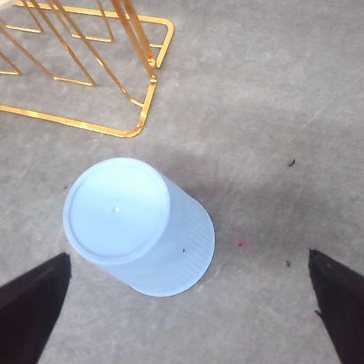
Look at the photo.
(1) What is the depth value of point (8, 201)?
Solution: 310 mm.
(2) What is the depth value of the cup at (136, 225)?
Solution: 172 mm.
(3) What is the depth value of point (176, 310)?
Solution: 258 mm.
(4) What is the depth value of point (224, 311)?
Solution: 252 mm.
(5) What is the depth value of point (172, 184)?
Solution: 193 mm.
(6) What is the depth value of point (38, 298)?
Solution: 98 mm.
